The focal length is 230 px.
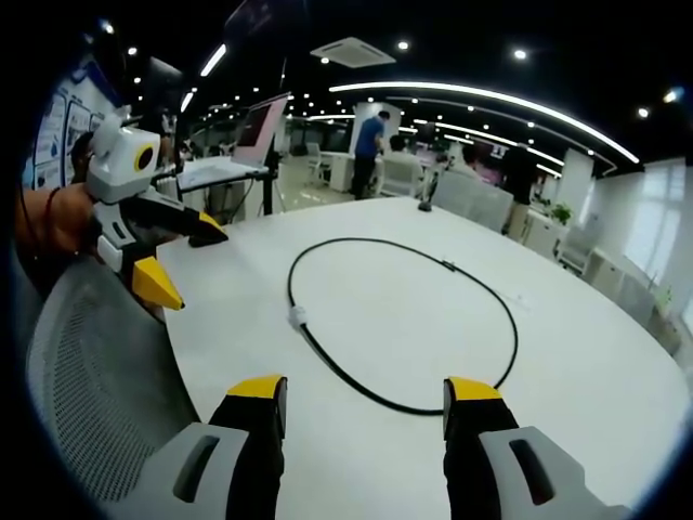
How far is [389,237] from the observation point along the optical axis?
2.123ft

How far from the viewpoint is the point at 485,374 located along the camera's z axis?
0.268 meters

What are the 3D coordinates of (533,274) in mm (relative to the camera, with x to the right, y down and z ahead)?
(602, 14, 611)

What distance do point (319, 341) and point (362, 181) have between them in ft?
12.394

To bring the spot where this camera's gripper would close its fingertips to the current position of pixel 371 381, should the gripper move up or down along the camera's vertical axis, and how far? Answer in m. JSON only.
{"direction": "down", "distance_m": 0.071}

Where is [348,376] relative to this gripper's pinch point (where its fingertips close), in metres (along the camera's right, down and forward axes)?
(-0.013, 0.063, 0.124)

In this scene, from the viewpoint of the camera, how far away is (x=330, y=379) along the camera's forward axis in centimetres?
24.5

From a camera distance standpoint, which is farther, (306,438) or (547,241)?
(547,241)

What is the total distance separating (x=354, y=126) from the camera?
17.360 feet

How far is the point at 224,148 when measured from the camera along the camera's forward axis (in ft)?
13.622

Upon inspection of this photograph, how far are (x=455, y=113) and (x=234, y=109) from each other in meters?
5.446

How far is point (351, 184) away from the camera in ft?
13.934

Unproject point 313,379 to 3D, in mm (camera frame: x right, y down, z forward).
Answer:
(-49, 126, 241)

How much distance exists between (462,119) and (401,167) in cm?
350.4

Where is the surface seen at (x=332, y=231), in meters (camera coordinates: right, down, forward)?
(-0.064, -0.109, 0.630)

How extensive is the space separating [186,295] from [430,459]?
423 mm

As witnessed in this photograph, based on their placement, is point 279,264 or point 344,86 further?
point 344,86

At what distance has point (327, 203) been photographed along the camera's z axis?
145.53 inches

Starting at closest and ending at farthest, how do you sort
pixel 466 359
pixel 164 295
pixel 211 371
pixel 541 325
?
pixel 164 295
pixel 211 371
pixel 466 359
pixel 541 325

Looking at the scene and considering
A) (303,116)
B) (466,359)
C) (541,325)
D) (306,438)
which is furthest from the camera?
(303,116)

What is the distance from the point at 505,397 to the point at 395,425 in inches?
6.51

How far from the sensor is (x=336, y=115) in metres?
5.256

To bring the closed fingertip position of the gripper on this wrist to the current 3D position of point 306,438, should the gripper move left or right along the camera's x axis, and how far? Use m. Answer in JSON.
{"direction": "left", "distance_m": 0.052}

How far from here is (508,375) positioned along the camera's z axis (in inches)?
10.38

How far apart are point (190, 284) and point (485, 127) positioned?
623.9 centimetres

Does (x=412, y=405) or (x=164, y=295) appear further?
(x=412, y=405)

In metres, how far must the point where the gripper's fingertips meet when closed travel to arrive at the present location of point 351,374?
0.145
